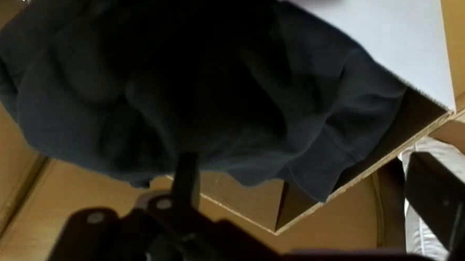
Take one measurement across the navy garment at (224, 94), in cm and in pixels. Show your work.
Actual span ≈ 38.3 cm
Edge pixels: (9, 23), (375, 145)
Span in pixels = √((375 − 9)² + (145 − 23)²) = 386 px
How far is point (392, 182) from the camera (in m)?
0.83
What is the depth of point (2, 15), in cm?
55.1
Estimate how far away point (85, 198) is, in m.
0.52
